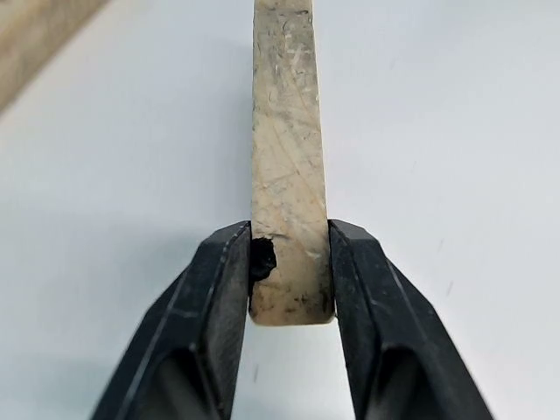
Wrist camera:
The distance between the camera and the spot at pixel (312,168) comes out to 0.096 metres.
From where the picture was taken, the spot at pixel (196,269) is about 0.065 metres away.
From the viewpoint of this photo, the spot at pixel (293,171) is 0.095 metres away.
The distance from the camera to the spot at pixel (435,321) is 0.059 metres.
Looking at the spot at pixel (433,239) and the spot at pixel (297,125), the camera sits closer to the spot at pixel (297,125).
